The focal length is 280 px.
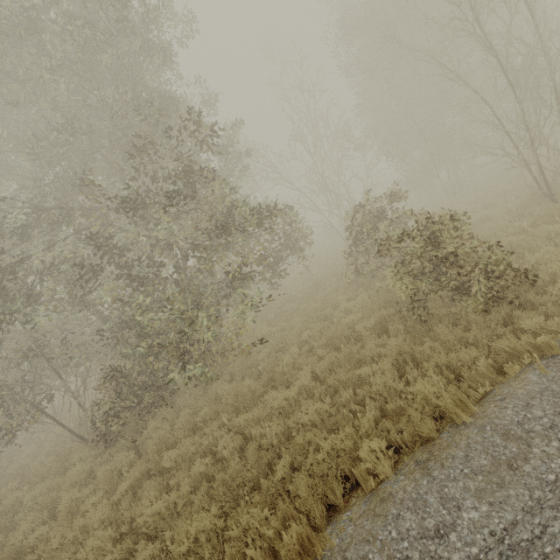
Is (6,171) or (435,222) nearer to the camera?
(435,222)

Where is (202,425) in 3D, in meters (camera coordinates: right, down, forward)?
(-2.00, 3.76, 7.22)

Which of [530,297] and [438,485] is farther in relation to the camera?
[530,297]

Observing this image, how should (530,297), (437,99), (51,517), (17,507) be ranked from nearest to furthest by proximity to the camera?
(530,297) < (51,517) < (17,507) < (437,99)

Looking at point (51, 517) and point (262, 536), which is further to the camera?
point (51, 517)

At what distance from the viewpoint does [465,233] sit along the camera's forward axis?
5.53m

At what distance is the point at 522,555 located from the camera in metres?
2.17

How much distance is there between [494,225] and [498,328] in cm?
666

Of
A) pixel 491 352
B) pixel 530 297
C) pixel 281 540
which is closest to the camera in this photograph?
pixel 281 540

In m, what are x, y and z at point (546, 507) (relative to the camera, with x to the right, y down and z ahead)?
(2.27, 1.93, 2.38)

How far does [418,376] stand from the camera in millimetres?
5055

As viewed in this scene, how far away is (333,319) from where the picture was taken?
30.2ft

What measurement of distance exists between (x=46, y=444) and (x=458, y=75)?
21027 millimetres

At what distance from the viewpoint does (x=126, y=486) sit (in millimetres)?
6398

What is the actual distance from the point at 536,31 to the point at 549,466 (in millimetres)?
11503

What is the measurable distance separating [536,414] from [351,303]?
6.00 meters

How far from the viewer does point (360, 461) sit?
4.13 m

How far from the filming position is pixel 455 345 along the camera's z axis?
17.3ft

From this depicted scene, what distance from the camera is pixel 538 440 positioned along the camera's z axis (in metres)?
2.91

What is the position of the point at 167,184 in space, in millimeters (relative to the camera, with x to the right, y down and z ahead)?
(-3205, -2731, 7980)

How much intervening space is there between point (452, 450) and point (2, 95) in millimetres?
12289

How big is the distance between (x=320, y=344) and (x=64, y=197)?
9.65 m

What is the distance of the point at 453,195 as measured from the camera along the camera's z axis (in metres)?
16.1
